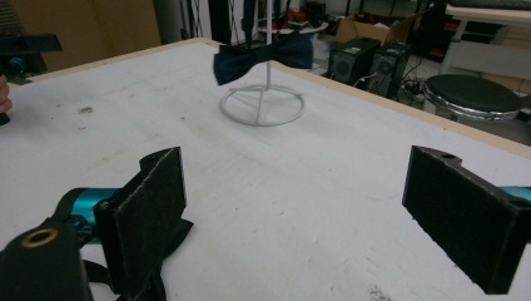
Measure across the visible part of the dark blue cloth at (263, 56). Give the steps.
Real span ~ 11.8 cm
Edge pixels: (214, 66), (313, 48)
Span in the image = sqrt((313 - 214)**2 + (66 - 48)**2) = 101 px
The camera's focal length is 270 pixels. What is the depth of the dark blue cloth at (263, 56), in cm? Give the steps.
Depth = focal length * real span / span in the image = 270 * 11.8 / 101 = 31.5 cm
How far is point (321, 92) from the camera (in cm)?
48.1
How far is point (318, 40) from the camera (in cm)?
285.6
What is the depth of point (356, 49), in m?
1.623
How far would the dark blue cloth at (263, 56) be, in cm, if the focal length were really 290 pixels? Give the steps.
Depth = focal length * real span / span in the image = 290 * 11.8 / 101 = 33.9 cm
